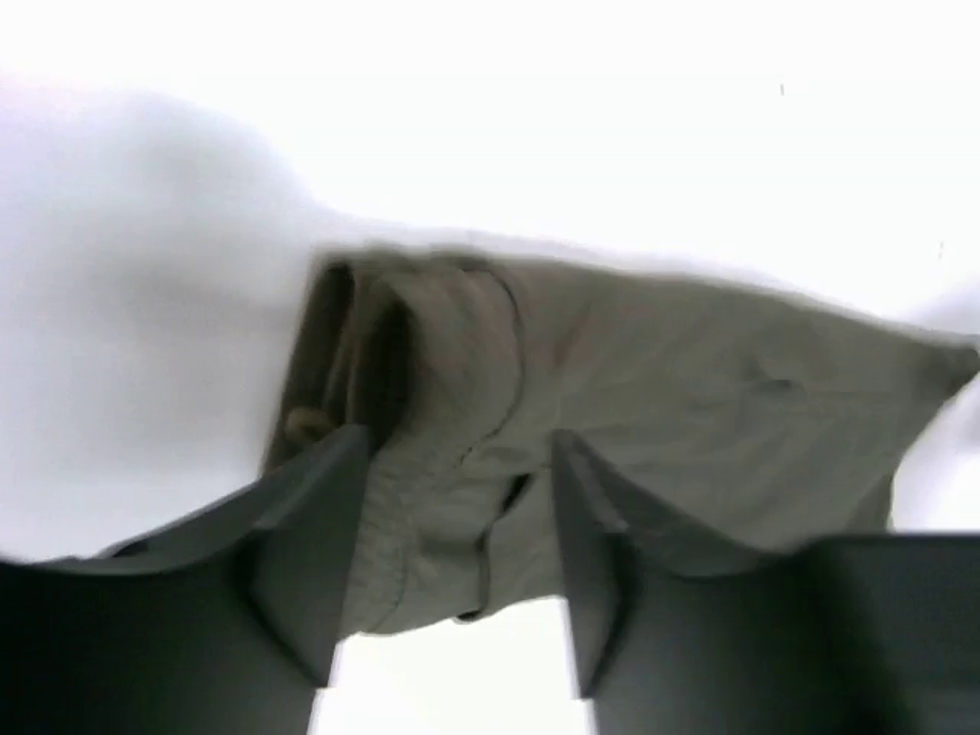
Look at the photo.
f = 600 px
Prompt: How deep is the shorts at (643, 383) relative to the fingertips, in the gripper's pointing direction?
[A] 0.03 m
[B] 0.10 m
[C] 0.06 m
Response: B

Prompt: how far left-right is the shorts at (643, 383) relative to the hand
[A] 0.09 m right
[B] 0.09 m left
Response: A

